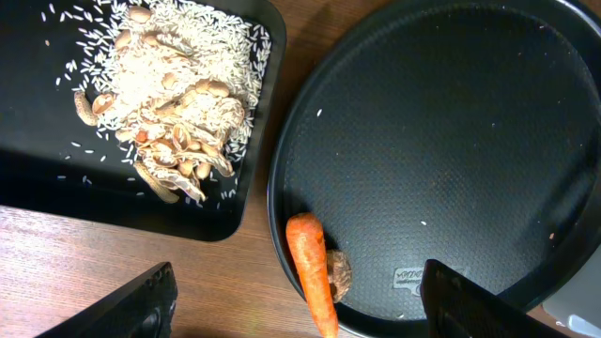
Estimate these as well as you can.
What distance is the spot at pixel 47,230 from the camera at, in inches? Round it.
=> 11 inches, roughly.
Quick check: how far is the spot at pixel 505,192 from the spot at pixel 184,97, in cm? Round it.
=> Looks like 32 centimeters.
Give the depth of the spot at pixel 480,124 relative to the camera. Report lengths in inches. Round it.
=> About 11 inches from the camera.
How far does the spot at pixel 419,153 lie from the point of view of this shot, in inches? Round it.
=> That's 11 inches.
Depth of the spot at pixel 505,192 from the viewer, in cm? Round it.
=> The depth is 31 centimeters.
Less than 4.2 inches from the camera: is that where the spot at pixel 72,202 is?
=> no
